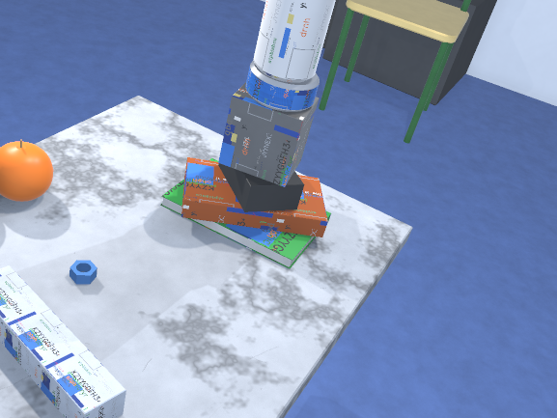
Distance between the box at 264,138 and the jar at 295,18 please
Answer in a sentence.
The box at 264,138 and the jar at 295,18 sit about 14.9cm from each other.

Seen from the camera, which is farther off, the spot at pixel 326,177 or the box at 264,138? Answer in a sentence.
Looking at the spot at pixel 326,177 and the box at 264,138, the one further back is the spot at pixel 326,177.

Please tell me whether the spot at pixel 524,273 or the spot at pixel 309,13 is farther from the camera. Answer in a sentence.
When the spot at pixel 524,273 and the spot at pixel 309,13 are compared by camera distance, the farther is the spot at pixel 524,273.

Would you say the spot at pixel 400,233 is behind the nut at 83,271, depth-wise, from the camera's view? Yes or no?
yes

